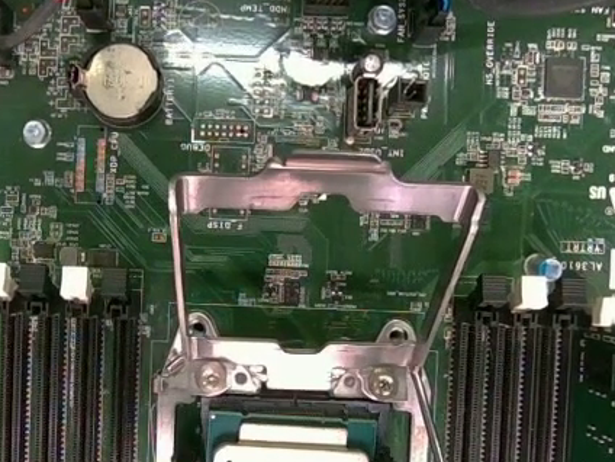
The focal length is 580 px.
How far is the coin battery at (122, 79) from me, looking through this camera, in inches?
Around 6.0 inches.
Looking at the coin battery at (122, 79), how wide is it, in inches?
Around 0.9 inches.
